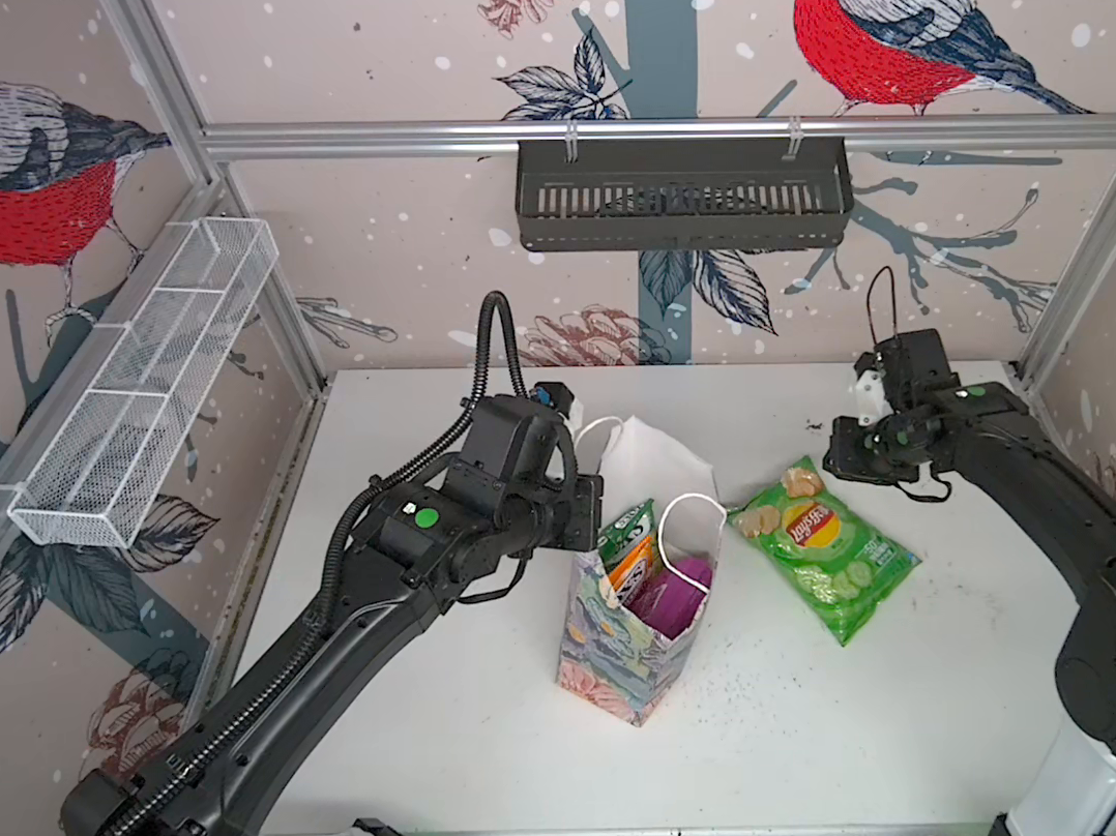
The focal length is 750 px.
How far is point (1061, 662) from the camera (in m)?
0.535
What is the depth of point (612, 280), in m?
1.153
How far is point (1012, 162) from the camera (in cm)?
99.9
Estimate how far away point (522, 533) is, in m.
0.592
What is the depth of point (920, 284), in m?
1.158
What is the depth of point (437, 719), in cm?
87.4
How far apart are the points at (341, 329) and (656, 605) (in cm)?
73.2
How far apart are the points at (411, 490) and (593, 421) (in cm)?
21.8
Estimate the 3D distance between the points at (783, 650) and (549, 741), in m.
0.303
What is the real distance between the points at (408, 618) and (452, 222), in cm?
73.6
